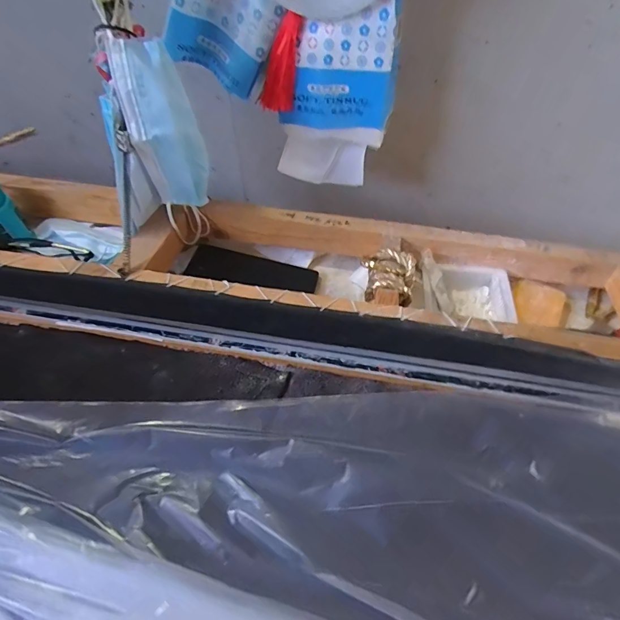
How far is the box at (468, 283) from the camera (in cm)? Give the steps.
Endpoints: (422, 280), (514, 305)
Real size ~ 11.7 cm
Size in pixels = sqrt((514 - 422)**2 + (305 - 280)**2) = 95 px
Focal length ~ 410 px
Distance = focal length * real size / size in pixels = 410 * 11.7 / 95 = 50.5 cm
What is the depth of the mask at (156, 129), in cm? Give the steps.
Endpoints: (107, 32), (139, 227)
Real size ~ 21.0 cm
Size in pixels = sqrt((139 - 107)**2 + (227 - 32)**2) = 198 px
Distance = focal length * real size / size in pixels = 410 * 21.0 / 198 = 43.5 cm
